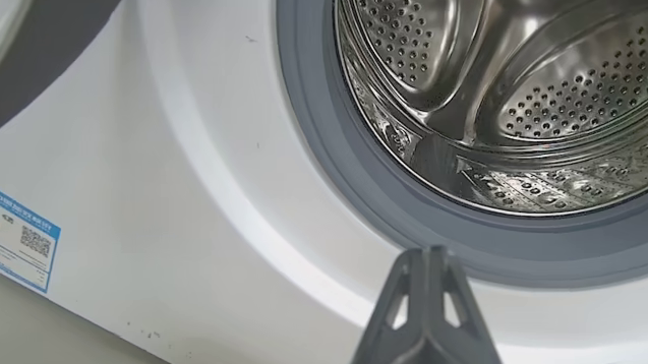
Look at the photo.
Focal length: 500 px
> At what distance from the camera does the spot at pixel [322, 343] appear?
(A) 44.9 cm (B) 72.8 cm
A
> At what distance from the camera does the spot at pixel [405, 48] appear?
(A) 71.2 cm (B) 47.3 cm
A
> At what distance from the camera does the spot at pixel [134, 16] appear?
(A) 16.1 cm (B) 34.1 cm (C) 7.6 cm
B
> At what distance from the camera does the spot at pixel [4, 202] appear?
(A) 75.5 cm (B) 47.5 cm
B
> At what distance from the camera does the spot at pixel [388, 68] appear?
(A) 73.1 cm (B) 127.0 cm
A
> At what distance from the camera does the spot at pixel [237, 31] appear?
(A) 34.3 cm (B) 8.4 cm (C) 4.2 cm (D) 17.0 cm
A
